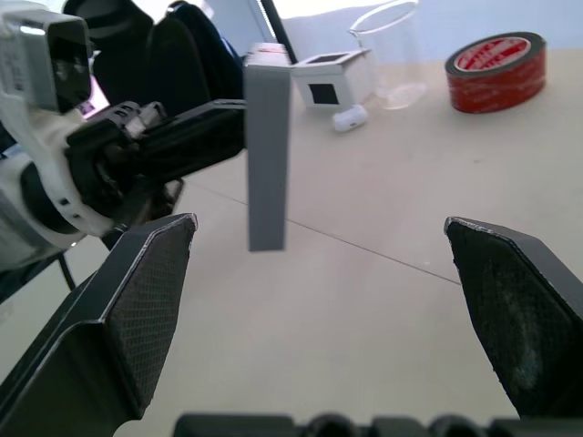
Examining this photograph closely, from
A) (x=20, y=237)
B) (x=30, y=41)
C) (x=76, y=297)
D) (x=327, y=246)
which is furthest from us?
(x=327, y=246)

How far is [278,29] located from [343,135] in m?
0.69

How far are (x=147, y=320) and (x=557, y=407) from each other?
0.249 ft

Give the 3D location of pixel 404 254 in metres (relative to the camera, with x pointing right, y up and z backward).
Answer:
(0.103, -0.036, -0.324)

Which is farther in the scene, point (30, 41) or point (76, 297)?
point (30, 41)

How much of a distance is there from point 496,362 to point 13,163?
21.6 centimetres

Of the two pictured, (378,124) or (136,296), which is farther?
(378,124)

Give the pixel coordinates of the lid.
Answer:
(267, 146)

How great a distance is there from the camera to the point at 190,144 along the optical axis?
0.552 feet

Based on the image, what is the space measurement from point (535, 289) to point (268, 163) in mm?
88

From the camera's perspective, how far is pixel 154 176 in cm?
17.5

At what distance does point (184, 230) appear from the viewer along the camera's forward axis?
9.7 cm

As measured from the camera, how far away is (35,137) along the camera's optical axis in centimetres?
15.0

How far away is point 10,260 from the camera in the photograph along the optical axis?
0.632ft

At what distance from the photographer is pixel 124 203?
6.44 inches

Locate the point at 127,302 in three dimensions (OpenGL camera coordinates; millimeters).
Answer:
(-29, -16, -63)

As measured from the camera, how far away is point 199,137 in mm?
167

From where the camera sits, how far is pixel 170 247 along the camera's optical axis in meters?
0.08
